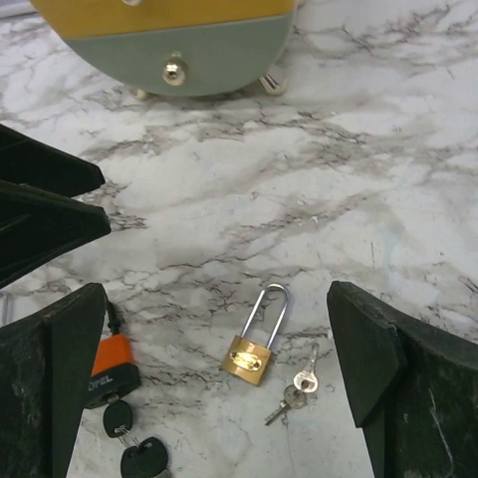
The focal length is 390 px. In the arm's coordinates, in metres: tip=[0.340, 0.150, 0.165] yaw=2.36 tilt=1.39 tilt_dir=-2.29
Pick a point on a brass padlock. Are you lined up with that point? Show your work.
Brass padlock: pixel (253, 349)
Where the gripper would land, going straight down: (287, 363)
Gap right in the image ≈ -0.021 m
Gap up in the image ≈ 0.009 m
Image right, in the arm's axes = (cos(yaw), sin(yaw)) = (cos(2.36), sin(2.36)) = (-0.710, 0.704)
Image up, in the arm's axes = (-sin(yaw), cos(yaw)) = (-0.704, -0.710)
Move = gap right * image right + gap up * image up = -0.021 * (-0.710, 0.704) + 0.009 * (-0.704, -0.710) = (0.009, -0.021) m
Target = tip + move = (0.340, 0.150) + (0.009, -0.021) = (0.349, 0.129) m
Distance to move = sqrt(0.009^2 + (-0.021)^2) = 0.023 m
Lined up (within 0.02 m)? 0.023 >= 0.02, so no
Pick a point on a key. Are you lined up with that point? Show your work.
Key: pixel (118, 417)
Where the gripper would land, going straight down: (287, 363)
Gap right in the image ≈ -0.121 m
Gap up in the image ≈ -0.033 m
Image right, in the arm's axes = (cos(yaw), sin(yaw)) = (cos(2.36), sin(2.36)) = (-0.710, 0.704)
Image up, in the arm's axes = (-sin(yaw), cos(yaw)) = (-0.704, -0.710)
Move = gap right * image right + gap up * image up = -0.121 * (-0.710, 0.704) + (-0.033) * (-0.704, -0.710) = (0.109, -0.062) m
Target = tip + move = (0.340, 0.150) + (0.109, -0.062) = (0.449, 0.088) m
Distance to move = sqrt(0.109^2 + (-0.062)^2) = 0.125 m
Lined up (within 0.02 m)? 0.125 >= 0.02, so no
